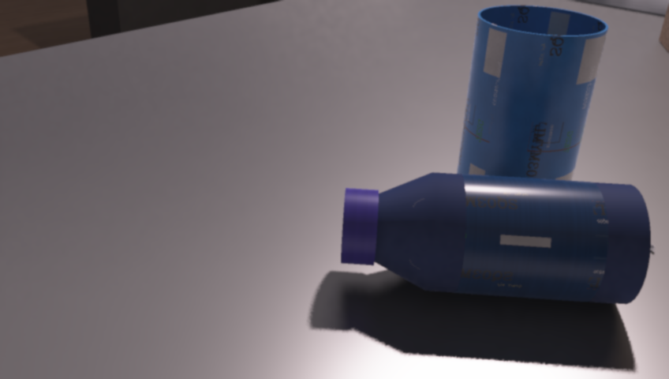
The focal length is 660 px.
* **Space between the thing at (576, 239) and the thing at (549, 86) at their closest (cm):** 4.0
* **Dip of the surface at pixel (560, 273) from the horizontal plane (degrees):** 89
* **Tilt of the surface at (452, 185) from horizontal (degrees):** 10
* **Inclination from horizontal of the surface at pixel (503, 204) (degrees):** 31
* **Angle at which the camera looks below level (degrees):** 28
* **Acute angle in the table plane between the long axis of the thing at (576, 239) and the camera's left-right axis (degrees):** 4
